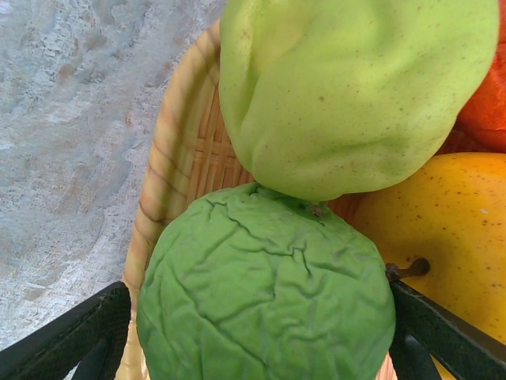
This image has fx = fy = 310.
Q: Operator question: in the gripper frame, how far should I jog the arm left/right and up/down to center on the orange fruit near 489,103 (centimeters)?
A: It's 7.2 centimeters right and 5.4 centimeters up in the gripper's frame.
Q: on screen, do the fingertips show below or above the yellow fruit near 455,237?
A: The fingertips appear below the yellow fruit near 455,237 in the 2D image.
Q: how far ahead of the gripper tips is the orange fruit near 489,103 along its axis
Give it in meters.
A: About 0.028 meters, forward only.
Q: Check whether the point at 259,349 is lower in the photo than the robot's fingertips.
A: Yes.
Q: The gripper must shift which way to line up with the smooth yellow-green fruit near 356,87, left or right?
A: My answer: right.
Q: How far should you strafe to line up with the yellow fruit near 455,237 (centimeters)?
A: It's 5.2 centimeters right.
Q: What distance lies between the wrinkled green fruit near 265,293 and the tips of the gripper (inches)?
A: 1.2 inches in a straight line.
